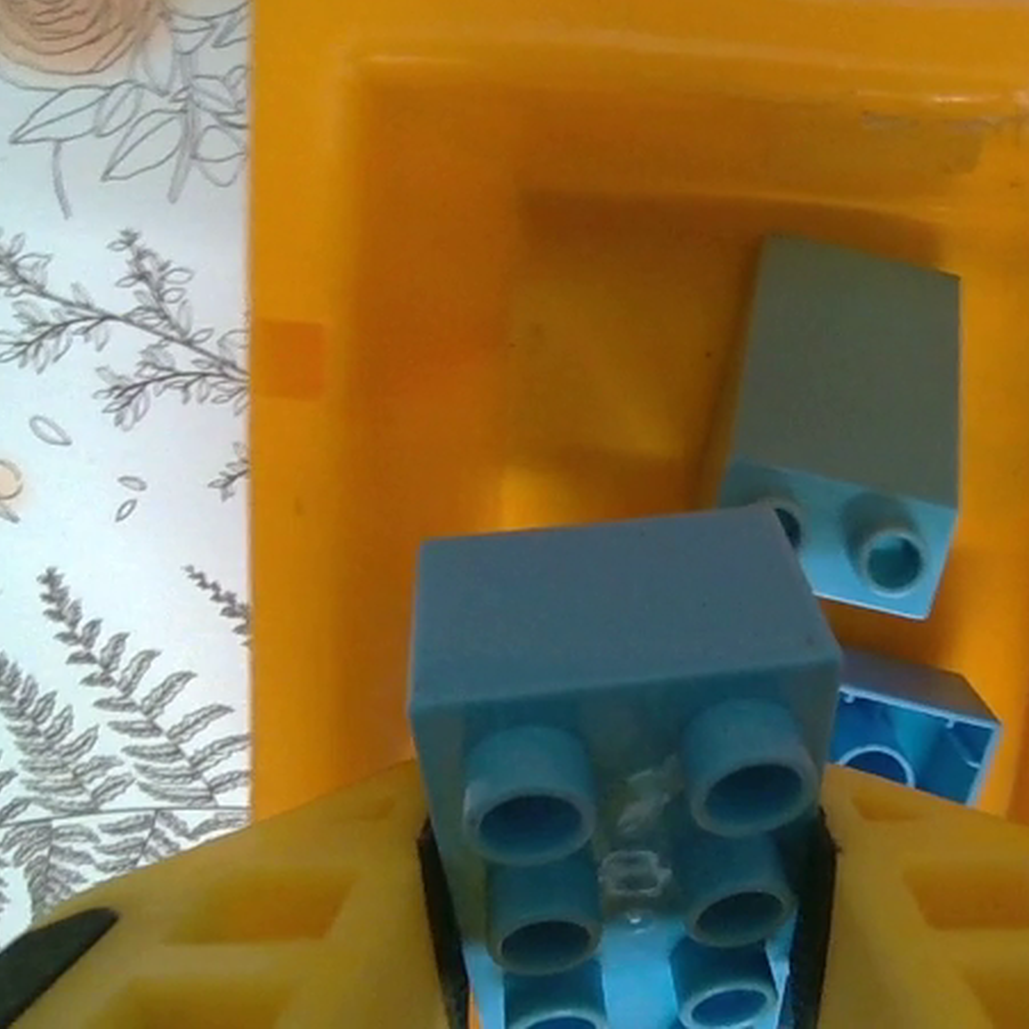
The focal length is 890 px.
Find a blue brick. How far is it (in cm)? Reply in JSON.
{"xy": [614, 655], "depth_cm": 6.7}
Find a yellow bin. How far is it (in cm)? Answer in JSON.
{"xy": [304, 366], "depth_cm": 8.0}
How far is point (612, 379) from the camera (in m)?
0.153
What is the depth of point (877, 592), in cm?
11.6
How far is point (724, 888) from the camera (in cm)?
7.4
